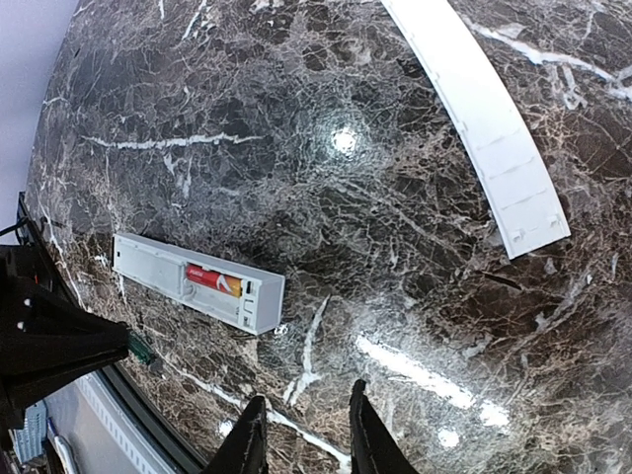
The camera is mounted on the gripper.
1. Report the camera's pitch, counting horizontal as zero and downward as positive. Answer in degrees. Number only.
61
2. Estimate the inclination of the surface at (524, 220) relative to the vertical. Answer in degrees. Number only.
89
